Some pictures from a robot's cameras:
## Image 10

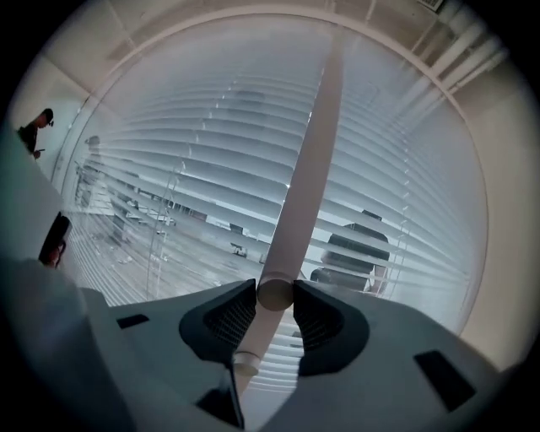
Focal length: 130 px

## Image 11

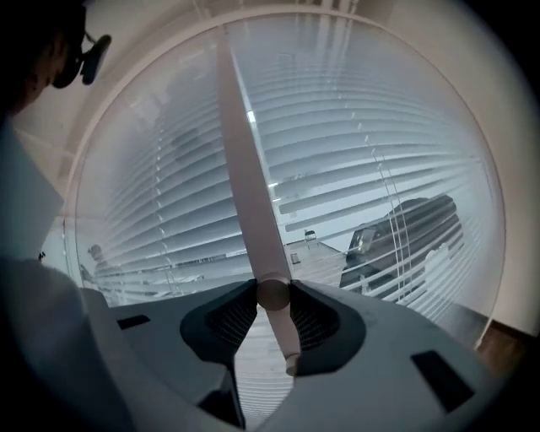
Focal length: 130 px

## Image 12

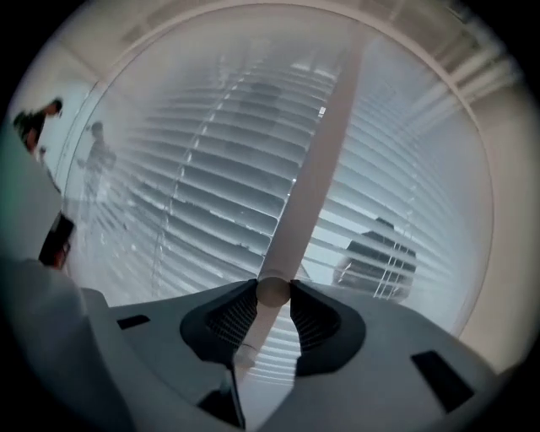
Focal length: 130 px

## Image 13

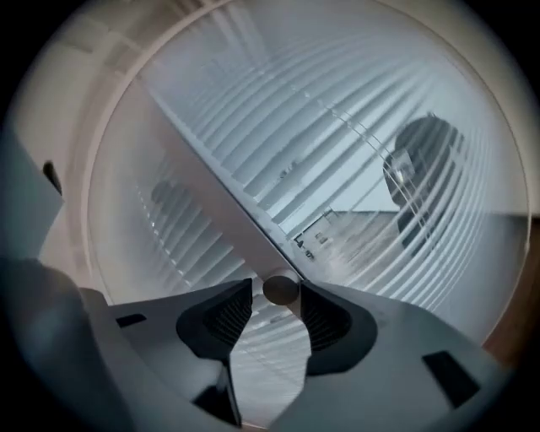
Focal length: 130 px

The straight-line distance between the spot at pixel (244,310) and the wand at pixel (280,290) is 3.4 centimetres.
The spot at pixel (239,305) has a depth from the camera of 8.5 centimetres.
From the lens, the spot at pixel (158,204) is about 15.7 centimetres away.
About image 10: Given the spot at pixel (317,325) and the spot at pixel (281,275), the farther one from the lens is the spot at pixel (281,275).
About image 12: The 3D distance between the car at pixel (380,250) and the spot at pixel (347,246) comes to 5.2 centimetres.
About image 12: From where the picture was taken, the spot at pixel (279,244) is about 12.4 centimetres away.
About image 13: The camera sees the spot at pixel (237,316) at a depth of 8.0 centimetres.
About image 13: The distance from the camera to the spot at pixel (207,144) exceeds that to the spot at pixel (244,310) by 4.3 centimetres.
